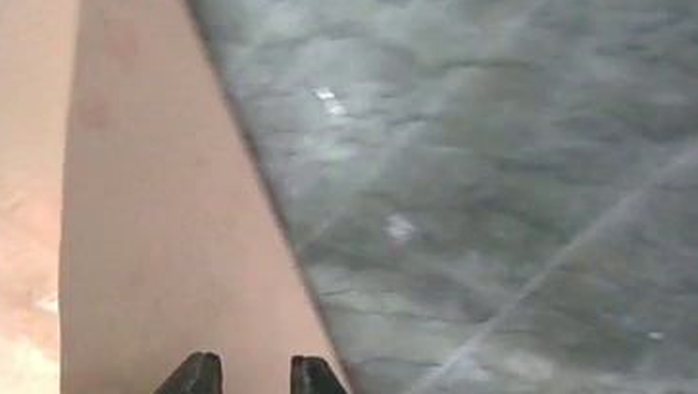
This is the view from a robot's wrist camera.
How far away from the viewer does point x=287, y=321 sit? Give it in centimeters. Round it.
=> 18 centimeters
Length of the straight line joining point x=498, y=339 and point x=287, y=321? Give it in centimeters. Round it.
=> 5 centimeters
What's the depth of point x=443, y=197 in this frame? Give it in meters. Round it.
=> 0.17 meters
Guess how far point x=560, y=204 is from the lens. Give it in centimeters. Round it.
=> 17 centimeters
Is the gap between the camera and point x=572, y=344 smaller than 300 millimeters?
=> yes
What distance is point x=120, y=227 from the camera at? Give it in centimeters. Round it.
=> 18 centimeters
